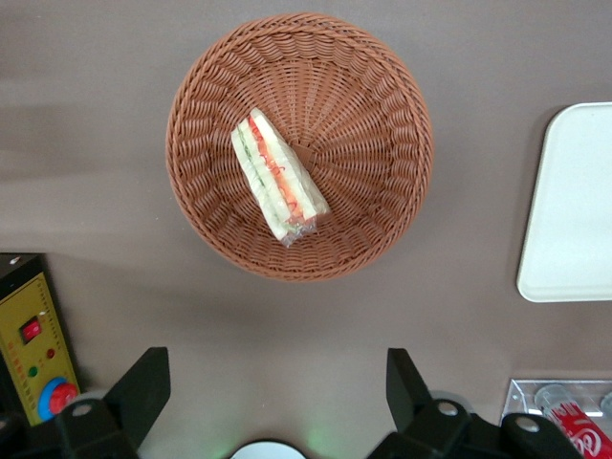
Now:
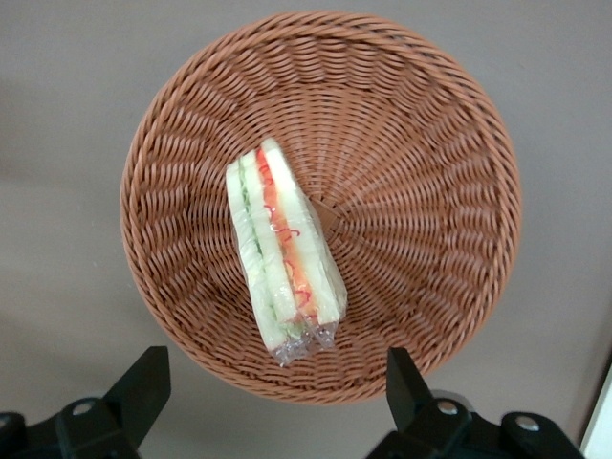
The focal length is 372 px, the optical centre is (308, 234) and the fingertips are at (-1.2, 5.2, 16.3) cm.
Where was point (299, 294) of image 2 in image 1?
[290, 204]
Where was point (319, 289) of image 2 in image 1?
[301, 198]
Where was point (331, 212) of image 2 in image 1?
[307, 150]
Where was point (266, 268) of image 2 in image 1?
[268, 193]
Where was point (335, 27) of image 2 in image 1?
[280, 25]
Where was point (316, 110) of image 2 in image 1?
[283, 80]
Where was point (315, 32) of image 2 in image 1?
[268, 32]
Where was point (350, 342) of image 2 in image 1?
[340, 237]
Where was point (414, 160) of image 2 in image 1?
[357, 101]
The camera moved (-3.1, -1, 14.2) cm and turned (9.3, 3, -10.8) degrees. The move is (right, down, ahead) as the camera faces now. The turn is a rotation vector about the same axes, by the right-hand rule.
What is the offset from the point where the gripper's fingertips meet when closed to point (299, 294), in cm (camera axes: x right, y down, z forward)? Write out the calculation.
Match in image 1: (290, 204)
Lens distortion: small
With the camera's turn undone = (290, 204) rotated by (-9.3, -3, 10.8) degrees = (271, 259)
Parallax in y = 259 − 294 = -35 px
Pixels from centre = 259 − 234 = 25 px
Depth = (focal length × move down − pixels from centre × move ahead) ÷ parallax = (372 × (-1) − 25 × 14.2) ÷ (-35) = (-372 − 355) ÷ (-35) = -727 ÷ (-35) = 20.8 cm
Right of the camera = (x − centre x) × depth ÷ focal length = (299 − 308) × 20.8 ÷ 372 = -0.5 cm
Down from the camera = (y − centre y) × depth ÷ focal length = (294 − 234) × 20.8 ÷ 372 = 3.4 cm
From the fingertips = (right, down, depth) − fingertips = (-0.5, 3.4, 20.8) − (-1.2, 5.2, 16.3) = (0.7, -1.8, 4.5) cm
Would the fingertips close on that exact spot? no
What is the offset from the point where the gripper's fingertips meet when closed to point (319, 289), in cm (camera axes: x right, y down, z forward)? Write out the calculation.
Match in image 1: (301, 198)
Lens distortion: small
With the camera's turn undone = (301, 198) rotated by (-9.3, -3, 10.8) degrees = (283, 256)
Parallax in x = 283 − 319 = -36 px
Pixels from centre = 283 − 308 = -25 px
Depth = (focal length × move right − pixels from centre × move ahead) ÷ parallax = (372 × (-3.1) − (-25) × 14.2) ÷ (-36) = (-1153.2 − (-355)) ÷ (-36) = -798.2 ÷ (-36) = 22.2 cm
Right of the camera = (x − centre x) × depth ÷ focal length = (319 − 308) × 22.2 ÷ 372 = 0.7 cm
Down from the camera = (y − centre y) × depth ÷ focal length = (289 − 234) × 22.2 ÷ 372 = 3.3 cm
From the fingertips = (right, down, depth) − fingertips = (0.7, 3.3, 22.2) − (-1.2, 5.2, 16.3) = (1.9, -1.9, 5.9) cm
Would the fingertips close on that exact spot? no
